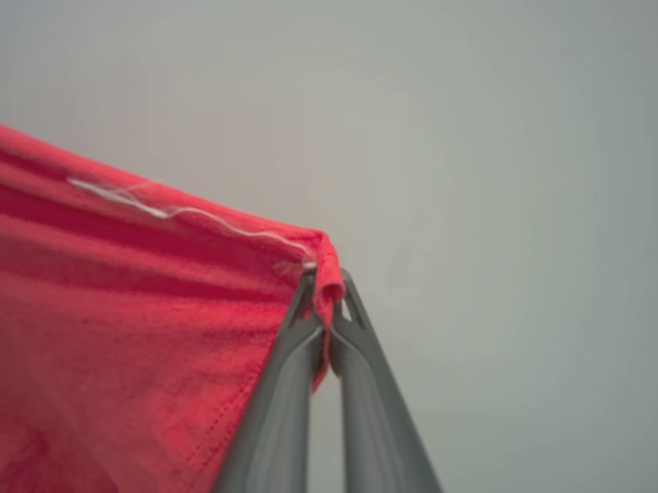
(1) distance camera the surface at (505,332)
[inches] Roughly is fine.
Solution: 13 inches
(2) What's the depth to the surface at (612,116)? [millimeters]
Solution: 287 millimeters
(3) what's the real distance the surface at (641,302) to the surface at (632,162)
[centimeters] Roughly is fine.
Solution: 12 centimeters
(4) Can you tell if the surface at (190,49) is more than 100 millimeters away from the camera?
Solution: yes
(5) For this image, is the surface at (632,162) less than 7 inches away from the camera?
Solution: no
